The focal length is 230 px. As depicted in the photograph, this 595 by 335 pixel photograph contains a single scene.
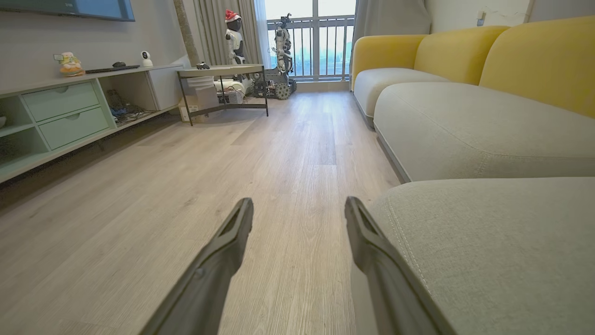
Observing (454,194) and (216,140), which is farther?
(216,140)

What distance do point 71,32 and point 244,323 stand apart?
7.347ft

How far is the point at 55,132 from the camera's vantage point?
1.193m

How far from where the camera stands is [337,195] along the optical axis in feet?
3.303

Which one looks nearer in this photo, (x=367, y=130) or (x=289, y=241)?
(x=289, y=241)

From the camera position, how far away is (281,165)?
50.75 inches

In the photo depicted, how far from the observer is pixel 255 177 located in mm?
1185

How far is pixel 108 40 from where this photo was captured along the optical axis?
72.19 inches

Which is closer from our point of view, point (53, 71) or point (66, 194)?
point (66, 194)

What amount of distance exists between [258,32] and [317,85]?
1074 mm

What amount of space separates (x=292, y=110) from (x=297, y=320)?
2168 millimetres

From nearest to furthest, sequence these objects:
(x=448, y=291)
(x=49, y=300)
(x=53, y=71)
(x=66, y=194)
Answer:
(x=448, y=291)
(x=49, y=300)
(x=66, y=194)
(x=53, y=71)

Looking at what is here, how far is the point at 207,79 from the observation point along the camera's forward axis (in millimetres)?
2199

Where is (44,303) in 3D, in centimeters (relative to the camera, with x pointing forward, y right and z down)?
(60.9, -70.8, 38.0)

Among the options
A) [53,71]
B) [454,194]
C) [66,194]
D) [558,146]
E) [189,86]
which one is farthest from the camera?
[189,86]

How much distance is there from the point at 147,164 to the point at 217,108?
107.4 cm

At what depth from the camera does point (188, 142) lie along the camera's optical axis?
1732 millimetres

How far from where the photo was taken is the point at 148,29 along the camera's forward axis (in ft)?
7.381

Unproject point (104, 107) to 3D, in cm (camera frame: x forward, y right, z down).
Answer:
(144.6, -122.9, -38.6)

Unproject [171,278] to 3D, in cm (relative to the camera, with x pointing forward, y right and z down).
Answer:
(66.7, -36.4, 32.2)

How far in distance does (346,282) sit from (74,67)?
203.8 cm

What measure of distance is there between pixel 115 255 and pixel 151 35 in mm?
2385

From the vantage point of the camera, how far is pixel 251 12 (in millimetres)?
2999
